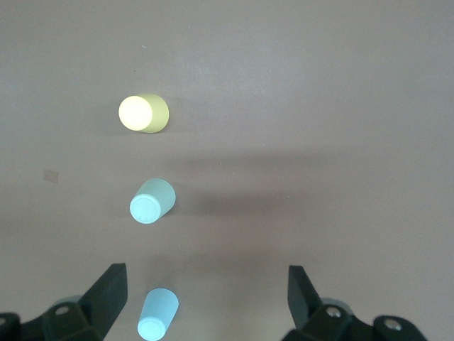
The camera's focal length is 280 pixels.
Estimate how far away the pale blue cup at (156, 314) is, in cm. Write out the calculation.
True span ≈ 6.5 cm
Edges: (142, 308), (171, 321)
Span in pixels = √((171 − 142)² + (321 − 308)²) = 32 px
Distance = focal length × true span ÷ span in pixels = 280 × 6.5 ÷ 32 = 56.9 cm
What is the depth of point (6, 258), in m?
0.606
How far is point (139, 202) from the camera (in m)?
0.485
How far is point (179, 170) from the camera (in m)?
0.558
